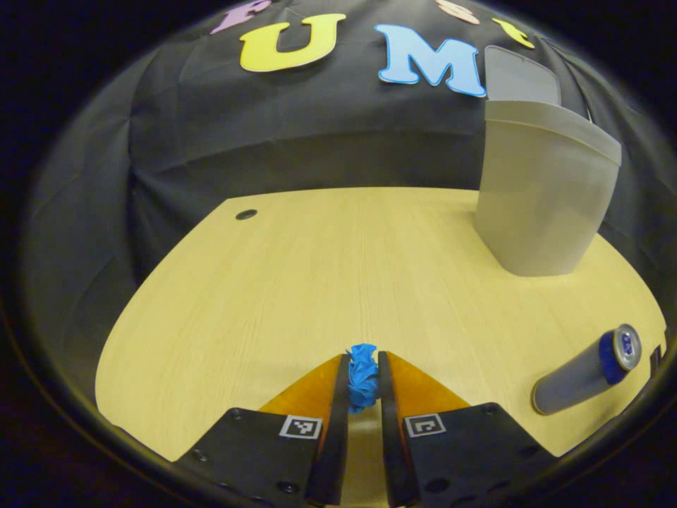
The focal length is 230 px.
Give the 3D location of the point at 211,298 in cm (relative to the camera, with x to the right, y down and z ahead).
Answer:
(-19.1, 7.4, 29.5)

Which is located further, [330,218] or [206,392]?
[330,218]

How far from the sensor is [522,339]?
18.7cm

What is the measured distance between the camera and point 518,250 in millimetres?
260

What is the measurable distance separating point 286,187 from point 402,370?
0.712 meters

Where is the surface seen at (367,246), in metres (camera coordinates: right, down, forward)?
(0.050, -0.015, 0.384)

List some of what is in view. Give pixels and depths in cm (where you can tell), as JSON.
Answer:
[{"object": "garbage bin", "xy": [539, 204], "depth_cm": 20.8}, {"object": "pop can", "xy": [584, 370]}, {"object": "desktop", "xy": [327, 282], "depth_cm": 31.2}, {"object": "crumpled paper", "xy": [362, 375]}]

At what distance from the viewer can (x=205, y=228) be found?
51.5 cm

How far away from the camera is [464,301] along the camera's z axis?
256mm

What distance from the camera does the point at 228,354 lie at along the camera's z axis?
0.707 feet

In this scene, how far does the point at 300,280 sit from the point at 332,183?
18.79 inches

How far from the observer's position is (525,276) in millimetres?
273

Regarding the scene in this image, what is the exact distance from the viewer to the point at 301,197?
2.039ft

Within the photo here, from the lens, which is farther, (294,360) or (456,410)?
(294,360)

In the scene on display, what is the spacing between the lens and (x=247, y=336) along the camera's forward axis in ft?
0.783

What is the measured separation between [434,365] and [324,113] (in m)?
0.710

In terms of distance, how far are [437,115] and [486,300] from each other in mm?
614

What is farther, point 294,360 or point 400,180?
point 400,180
